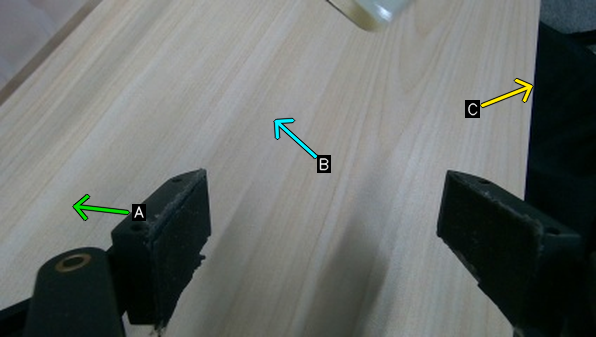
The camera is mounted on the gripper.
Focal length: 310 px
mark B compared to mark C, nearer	Mark B.
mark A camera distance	4.6 inches.
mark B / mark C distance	5.7 inches.
